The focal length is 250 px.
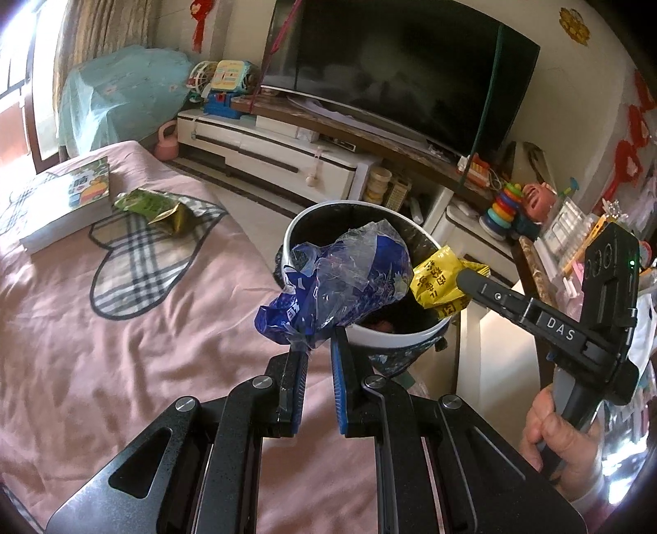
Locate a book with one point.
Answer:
(68, 201)

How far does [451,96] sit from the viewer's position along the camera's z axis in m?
0.748

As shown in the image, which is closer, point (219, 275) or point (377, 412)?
point (377, 412)

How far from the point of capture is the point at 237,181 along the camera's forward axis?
124.9cm

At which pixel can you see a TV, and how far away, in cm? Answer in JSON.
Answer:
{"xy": [394, 70], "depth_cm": 78.7}

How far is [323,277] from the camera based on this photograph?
0.376 ft

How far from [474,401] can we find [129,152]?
105.7 cm

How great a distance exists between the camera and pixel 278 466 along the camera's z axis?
0.130m

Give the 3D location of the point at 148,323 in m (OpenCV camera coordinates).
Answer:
(-0.143, 0.045, 0.180)

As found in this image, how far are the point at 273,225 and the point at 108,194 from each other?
847 millimetres

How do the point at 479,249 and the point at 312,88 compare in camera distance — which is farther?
the point at 312,88

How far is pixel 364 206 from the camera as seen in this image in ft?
1.073

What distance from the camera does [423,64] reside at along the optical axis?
71.2 cm

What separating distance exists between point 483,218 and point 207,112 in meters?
1.495

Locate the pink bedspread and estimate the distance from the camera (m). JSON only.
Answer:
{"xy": [103, 337], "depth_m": 0.156}

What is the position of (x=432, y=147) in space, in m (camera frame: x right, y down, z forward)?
(0.518, -0.546, 0.949)

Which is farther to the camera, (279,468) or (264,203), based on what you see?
(264,203)

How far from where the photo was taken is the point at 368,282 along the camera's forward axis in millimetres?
125

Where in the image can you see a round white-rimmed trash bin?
[394,331]

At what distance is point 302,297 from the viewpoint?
0.355 ft

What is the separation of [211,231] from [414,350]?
23.7 cm

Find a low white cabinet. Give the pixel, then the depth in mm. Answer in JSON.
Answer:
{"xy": [279, 154], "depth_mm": 1049}
